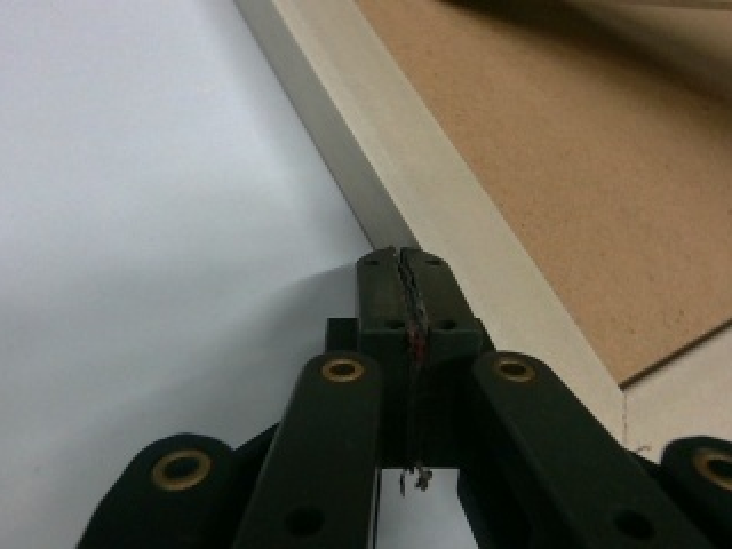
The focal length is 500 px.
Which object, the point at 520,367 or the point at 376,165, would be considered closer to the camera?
the point at 520,367

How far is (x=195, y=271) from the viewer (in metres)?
0.12

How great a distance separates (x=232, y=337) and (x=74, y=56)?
9.7cm

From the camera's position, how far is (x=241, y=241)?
0.345 ft

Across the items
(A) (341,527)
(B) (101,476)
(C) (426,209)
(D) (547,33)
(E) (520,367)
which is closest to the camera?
(A) (341,527)

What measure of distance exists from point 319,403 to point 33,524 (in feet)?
0.22

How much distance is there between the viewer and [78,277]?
111 mm

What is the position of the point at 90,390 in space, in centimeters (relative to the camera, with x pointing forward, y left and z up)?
(10.1, 5.7, -2.4)

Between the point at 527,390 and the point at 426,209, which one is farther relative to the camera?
the point at 426,209

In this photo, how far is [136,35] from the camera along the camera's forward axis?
0.483ft

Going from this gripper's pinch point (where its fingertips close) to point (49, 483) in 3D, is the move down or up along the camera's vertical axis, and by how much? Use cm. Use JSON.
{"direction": "down", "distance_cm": 3.2}

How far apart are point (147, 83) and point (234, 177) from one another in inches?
1.95

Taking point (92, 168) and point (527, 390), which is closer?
point (527, 390)

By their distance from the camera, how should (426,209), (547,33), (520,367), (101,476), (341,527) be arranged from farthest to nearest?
(547,33), (426,209), (101,476), (520,367), (341,527)

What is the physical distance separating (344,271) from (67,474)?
2.68 inches

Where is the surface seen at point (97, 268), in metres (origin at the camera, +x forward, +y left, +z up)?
(0.112, 0.062, 0.001)

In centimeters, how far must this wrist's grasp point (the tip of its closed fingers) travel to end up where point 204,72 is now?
8.3

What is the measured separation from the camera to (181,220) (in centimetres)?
12.0

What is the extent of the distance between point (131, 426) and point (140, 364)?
1.3 cm

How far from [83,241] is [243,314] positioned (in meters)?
0.04

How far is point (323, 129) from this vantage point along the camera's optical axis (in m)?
0.12

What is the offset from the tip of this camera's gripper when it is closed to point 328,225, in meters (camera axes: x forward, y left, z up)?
(0.003, 0.015, 0.019)

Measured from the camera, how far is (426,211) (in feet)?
0.37

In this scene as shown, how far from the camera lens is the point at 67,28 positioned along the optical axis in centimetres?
14.2

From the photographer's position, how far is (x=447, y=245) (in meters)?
0.11

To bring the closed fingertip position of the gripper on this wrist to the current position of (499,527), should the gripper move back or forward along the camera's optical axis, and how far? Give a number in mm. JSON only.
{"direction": "back", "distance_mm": 50}

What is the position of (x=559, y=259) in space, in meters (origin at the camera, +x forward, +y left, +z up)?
(0.136, -0.052, 0.004)
